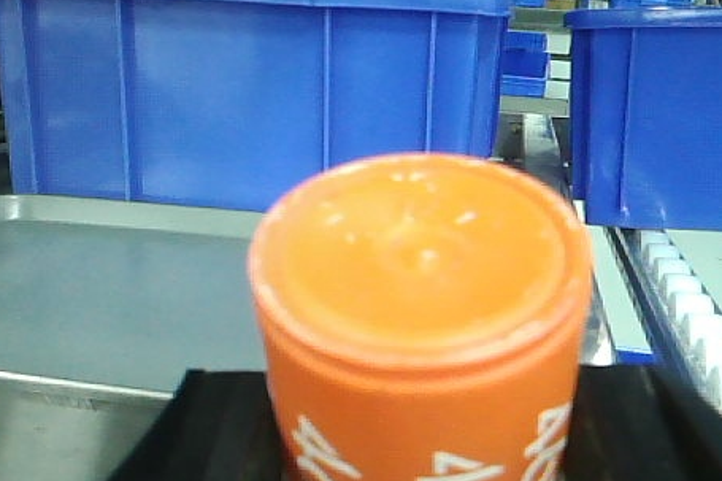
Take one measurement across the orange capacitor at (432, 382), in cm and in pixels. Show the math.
True span ≈ 3.8 cm
Opposite edges: (267, 382), (576, 382)
Apparent span = 576 − 267 = 309 px
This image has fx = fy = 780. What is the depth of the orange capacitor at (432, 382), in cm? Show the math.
Distance = focal length × true span ÷ apparent span = 780 × 3.8 ÷ 309 = 9.6 cm
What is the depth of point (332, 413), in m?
0.086
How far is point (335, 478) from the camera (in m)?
0.093
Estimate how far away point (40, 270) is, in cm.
43.8
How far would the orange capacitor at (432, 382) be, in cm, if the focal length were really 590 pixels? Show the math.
Distance = focal length × true span ÷ apparent span = 590 × 3.8 ÷ 309 = 7.3 cm
